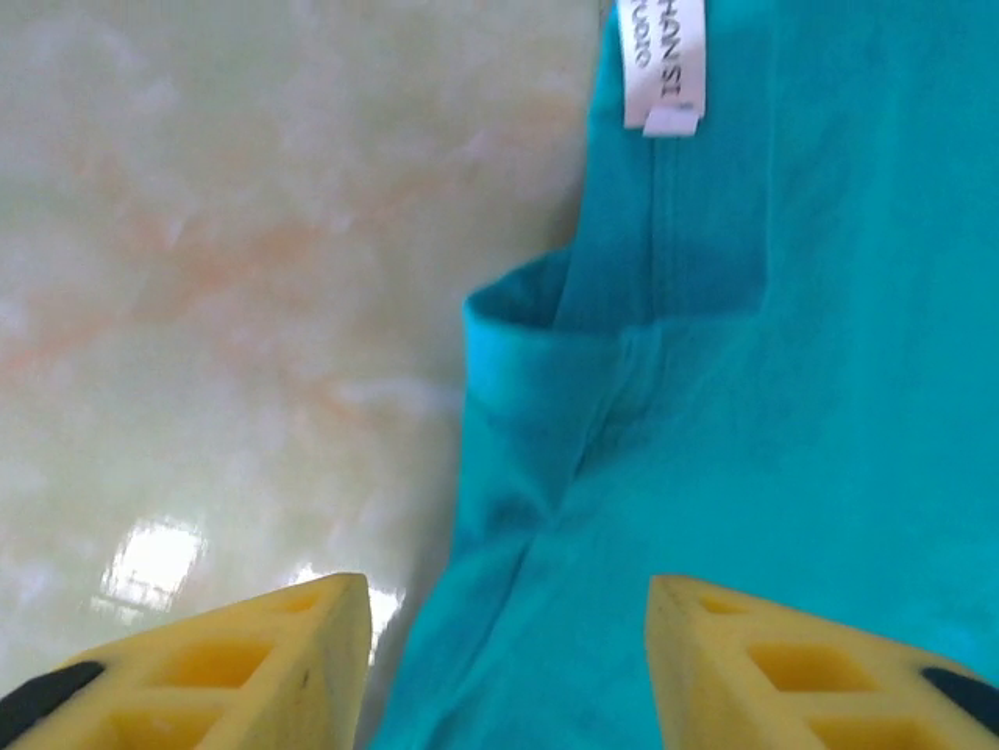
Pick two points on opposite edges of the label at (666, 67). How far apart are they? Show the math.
Physical size ≈ 1.7 cm
Edge pixels: (625, 69), (705, 66)
Apparent size = √((705 − 625)² + (69 − 66)²) = 80 px
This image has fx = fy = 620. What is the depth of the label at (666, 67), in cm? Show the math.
Depth = focal length × physical size ÷ apparent size = 620 × 1.7 ÷ 80 = 13.2 cm
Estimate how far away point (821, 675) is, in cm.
7.1
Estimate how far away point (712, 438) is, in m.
0.144
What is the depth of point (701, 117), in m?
0.131
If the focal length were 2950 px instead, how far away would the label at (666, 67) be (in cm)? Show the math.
Depth = focal length × physical size ÷ apparent size = 2950 × 1.7 ÷ 80 = 62.7 cm
